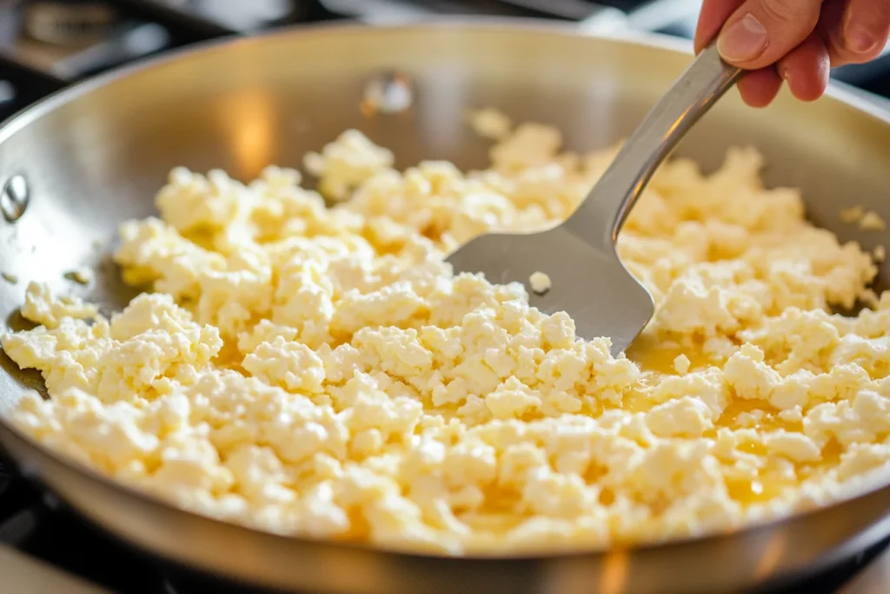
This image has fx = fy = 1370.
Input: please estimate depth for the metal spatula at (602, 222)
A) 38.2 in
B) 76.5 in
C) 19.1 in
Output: C
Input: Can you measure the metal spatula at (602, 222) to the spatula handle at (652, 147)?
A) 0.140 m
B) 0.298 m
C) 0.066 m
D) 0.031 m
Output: D
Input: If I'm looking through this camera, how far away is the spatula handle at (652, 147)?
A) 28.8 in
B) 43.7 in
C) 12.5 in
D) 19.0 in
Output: D
